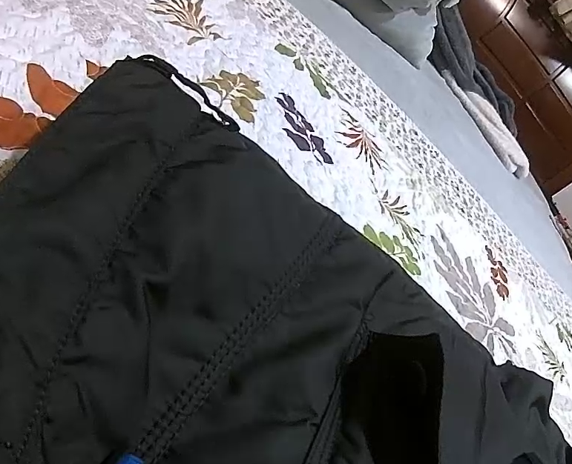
Camera-to-point at (314, 64) range? No need to be exact.
Answer:
0.5 m
Is it the point at (530, 32) or the point at (475, 130) that's closer to the camera?
Answer:
The point at (475, 130)
If you stretched a string from the point at (456, 73) straight to the point at (530, 32), how long would it be? No need to be exact.
Answer:
0.7 m
farther from camera: the point at (430, 10) or the point at (285, 59)?
Answer:
The point at (430, 10)
Distance of the point at (456, 73) from the lens? No need to be exact.
Answer:
1.3 m
Give me the depth of the point at (470, 98). No need to be exact.
Answer:
1.3 m
